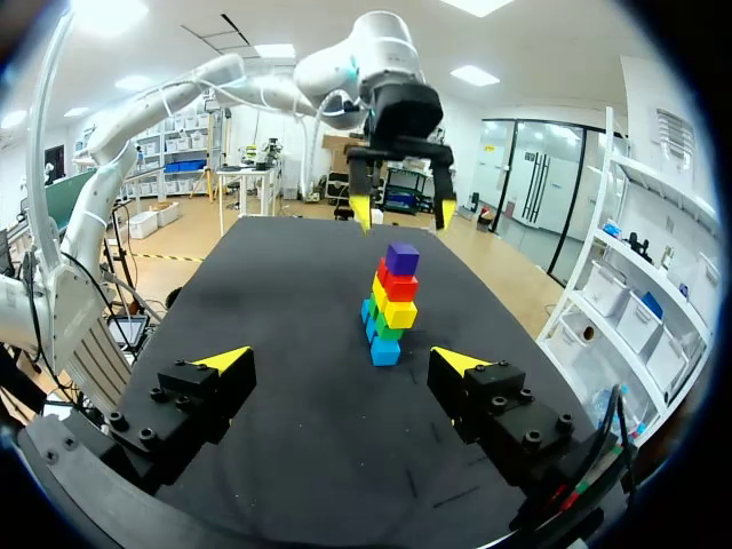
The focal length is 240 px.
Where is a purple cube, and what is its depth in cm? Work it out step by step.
Location: (403, 257)
Opposite edges: (401, 274), (404, 243)
Apparent span = √((404 - 401)² + (274 - 243)²) = 31 px
Real span ≈ 3.6 cm
Distance from the camera = focal length · real span / apparent span = 240 · 3.6 / 31 = 27.9 cm
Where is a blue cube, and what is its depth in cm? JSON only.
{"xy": [384, 351], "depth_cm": 29.6}
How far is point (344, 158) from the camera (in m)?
3.636
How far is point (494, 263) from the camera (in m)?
2.687
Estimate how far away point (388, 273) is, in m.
0.300
